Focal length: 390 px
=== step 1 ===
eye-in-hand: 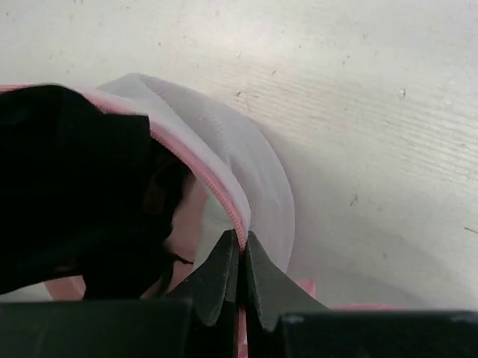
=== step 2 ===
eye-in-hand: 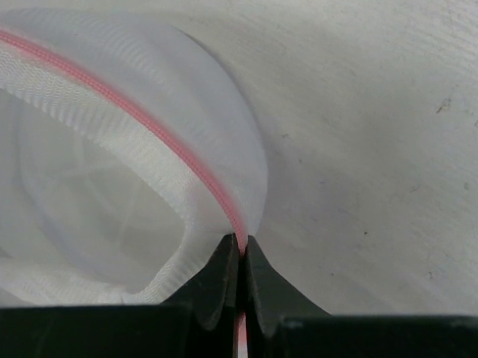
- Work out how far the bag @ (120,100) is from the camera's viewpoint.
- 12.0 centimetres
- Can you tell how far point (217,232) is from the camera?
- 13.9 centimetres
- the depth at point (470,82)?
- 15.3 centimetres
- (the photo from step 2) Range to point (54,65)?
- 11.8 centimetres
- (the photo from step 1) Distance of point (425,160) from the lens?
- 20.5 centimetres
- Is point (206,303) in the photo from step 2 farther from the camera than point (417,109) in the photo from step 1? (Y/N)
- N
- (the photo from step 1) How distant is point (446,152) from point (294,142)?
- 8.5 centimetres
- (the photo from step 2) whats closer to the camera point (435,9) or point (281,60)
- point (435,9)
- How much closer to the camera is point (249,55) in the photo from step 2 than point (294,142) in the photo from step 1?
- 4.5 centimetres
